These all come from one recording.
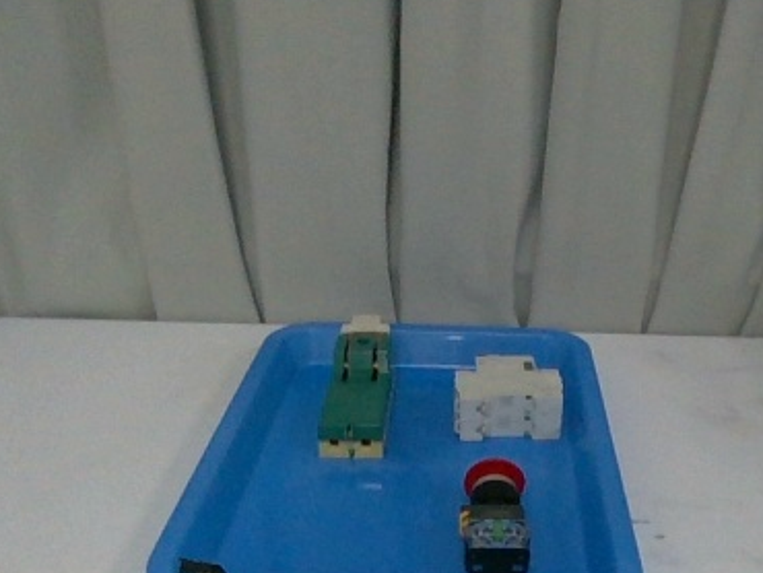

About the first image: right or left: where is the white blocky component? Right.
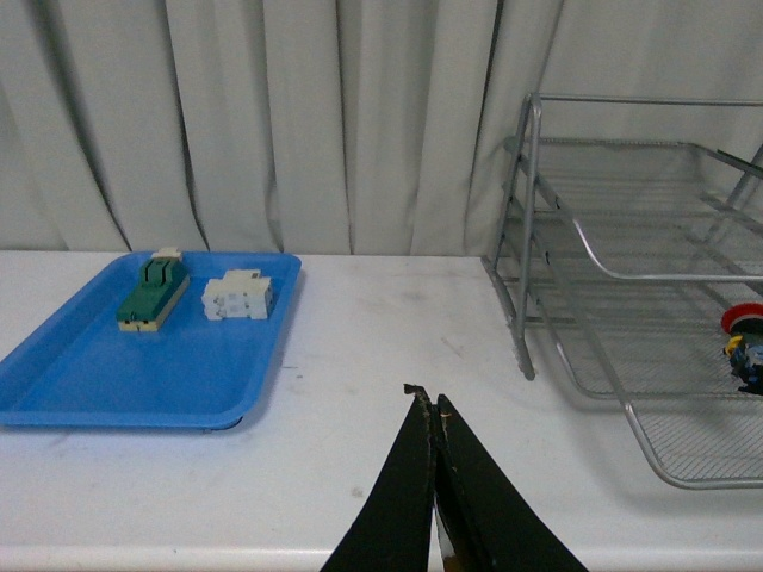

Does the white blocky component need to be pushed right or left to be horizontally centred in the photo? Right.
